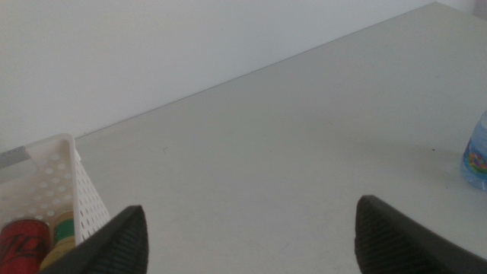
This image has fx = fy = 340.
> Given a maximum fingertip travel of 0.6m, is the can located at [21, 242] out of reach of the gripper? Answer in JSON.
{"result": false}
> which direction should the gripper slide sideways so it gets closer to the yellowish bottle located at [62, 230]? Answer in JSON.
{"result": "left"}
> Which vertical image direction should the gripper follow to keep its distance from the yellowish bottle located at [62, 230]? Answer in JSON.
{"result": "up"}
